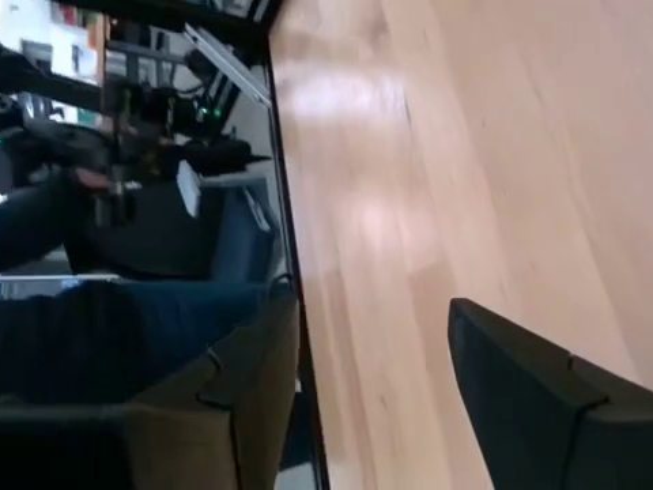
Tell me: pixel (304, 123) or pixel (580, 146), which is nearer the camera?
Pixel (580, 146).

how much farther is pixel (569, 56) compared to pixel (486, 373)
No need to be exact.
Roughly 136 mm.

Of the two, pixel (463, 198) and pixel (543, 287), which one is farther back?
Pixel (463, 198).

Tell me how far into the scene pixel (339, 44) sits, measured from the camera. No need to be exact.
Roughly 434 mm.

